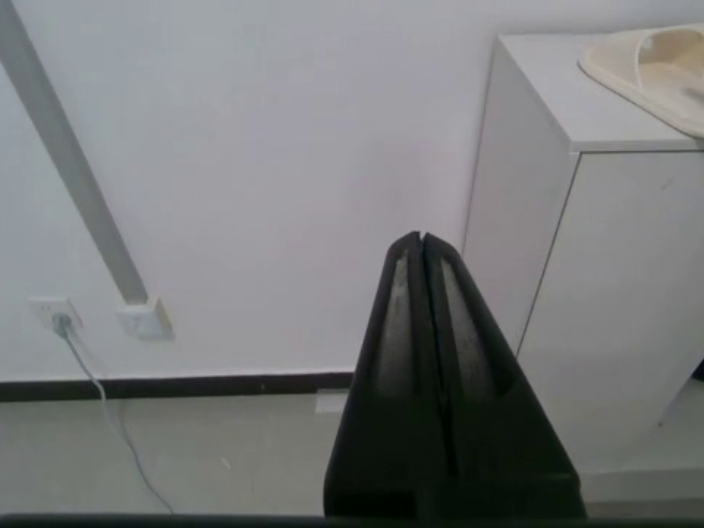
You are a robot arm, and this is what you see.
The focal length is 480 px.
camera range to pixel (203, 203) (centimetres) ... 77.9
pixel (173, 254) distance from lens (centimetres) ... 84.8
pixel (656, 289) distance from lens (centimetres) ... 51.5
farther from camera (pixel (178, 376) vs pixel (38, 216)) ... pixel (178, 376)
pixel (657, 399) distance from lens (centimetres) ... 68.1
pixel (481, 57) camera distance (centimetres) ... 63.8
